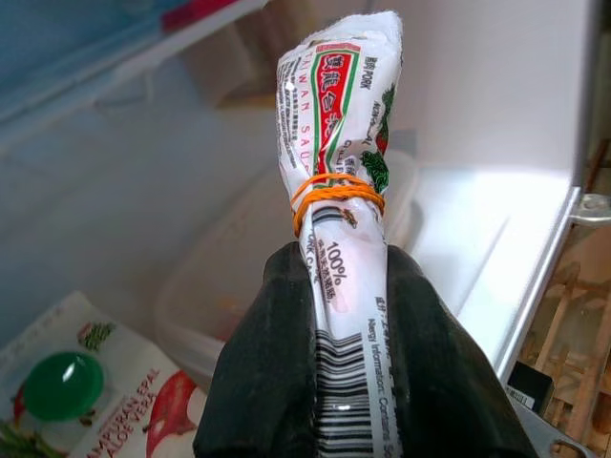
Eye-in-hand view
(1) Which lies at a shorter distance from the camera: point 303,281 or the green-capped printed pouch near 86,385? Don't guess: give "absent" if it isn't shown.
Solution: point 303,281
